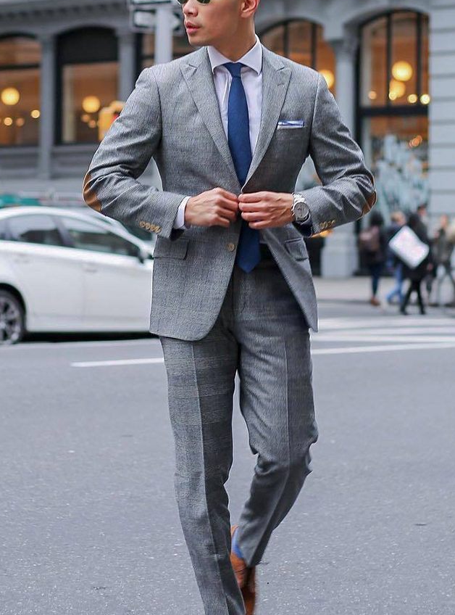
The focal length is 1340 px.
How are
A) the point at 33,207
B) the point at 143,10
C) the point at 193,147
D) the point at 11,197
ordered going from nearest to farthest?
the point at 193,147 < the point at 33,207 < the point at 143,10 < the point at 11,197

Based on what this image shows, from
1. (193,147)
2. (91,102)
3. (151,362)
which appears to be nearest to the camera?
(193,147)

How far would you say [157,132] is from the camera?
3.80 metres

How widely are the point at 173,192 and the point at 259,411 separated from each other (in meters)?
0.67

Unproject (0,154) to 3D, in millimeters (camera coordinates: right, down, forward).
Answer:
(-5368, -3604, 31668)

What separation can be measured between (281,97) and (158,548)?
2.23m

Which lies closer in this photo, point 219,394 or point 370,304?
point 219,394

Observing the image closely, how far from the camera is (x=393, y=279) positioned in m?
27.5

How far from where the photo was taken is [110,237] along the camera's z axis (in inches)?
566

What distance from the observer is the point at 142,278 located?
1437 centimetres

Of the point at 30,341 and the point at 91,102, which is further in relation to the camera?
the point at 91,102

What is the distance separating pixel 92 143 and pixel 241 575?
2689cm

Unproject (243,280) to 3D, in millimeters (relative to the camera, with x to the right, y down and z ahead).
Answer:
(44, -77, 3805)

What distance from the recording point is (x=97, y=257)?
14.1 m

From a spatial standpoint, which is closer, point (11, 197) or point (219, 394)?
point (219, 394)

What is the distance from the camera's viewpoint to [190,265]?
379cm

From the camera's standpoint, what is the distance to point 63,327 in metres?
14.0

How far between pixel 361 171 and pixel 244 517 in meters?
1.10

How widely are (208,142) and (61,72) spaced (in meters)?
27.9

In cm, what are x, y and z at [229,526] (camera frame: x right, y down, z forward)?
(1, 64, 390)

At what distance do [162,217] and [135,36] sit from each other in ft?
87.9

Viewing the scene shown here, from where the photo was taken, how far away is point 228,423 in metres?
3.90

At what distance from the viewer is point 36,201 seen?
24235 mm
